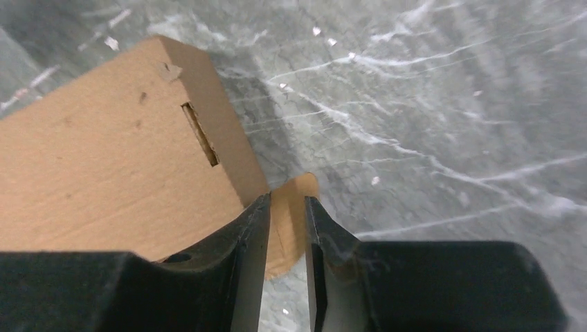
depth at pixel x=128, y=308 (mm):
36
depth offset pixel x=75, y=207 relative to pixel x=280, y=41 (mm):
-29
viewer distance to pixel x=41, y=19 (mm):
178
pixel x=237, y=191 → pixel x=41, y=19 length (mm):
166
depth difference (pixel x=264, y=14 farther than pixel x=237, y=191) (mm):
32
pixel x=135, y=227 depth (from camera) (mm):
142
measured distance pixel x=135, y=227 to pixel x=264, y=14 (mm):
131
